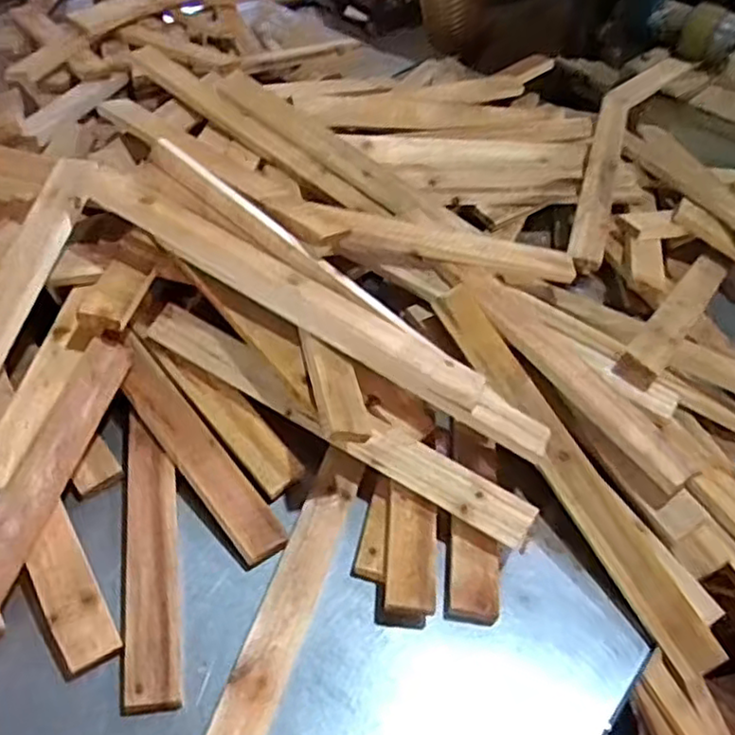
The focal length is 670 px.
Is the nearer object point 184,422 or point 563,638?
point 563,638

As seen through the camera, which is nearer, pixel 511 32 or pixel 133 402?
pixel 133 402

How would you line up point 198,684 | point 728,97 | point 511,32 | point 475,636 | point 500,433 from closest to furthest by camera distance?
point 198,684 → point 475,636 → point 500,433 → point 728,97 → point 511,32

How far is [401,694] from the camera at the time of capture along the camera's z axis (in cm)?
63.4

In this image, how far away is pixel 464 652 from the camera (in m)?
0.67

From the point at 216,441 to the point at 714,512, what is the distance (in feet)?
1.92

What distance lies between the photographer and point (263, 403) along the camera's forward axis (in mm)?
790

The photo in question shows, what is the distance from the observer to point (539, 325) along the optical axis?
2.945ft

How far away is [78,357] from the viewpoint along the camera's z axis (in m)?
0.76

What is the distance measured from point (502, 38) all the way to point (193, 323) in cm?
172.0

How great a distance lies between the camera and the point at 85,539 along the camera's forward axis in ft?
2.34

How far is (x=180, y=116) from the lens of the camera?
42.30 inches

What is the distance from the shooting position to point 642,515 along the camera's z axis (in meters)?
0.77

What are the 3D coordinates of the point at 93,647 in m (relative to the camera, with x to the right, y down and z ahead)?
(-0.250, 0.255, 0.607)

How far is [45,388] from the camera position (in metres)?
0.73

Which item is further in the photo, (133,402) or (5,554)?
(133,402)

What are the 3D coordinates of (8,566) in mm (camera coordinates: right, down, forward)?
(-335, 186, 622)

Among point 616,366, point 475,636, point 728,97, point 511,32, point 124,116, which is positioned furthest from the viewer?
point 511,32

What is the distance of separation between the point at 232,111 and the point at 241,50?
0.53m

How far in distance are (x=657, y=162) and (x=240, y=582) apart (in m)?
1.09

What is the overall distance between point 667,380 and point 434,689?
1.629 feet

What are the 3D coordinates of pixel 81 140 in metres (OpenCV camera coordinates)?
(-0.434, -0.345, 1.012)

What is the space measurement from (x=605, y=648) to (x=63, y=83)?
1.21m
